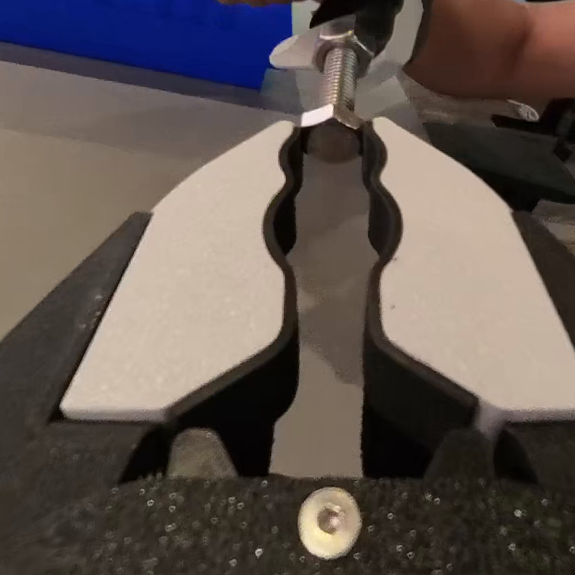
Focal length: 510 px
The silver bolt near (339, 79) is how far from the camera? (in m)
approx. 0.129 m
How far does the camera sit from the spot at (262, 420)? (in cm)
approx. 8.1 cm
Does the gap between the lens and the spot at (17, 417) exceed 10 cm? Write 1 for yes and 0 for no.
0
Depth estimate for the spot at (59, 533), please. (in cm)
approx. 5.8 cm
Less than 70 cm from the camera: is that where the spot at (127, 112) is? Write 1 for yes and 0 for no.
1
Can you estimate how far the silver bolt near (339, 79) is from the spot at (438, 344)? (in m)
approx. 0.086 m
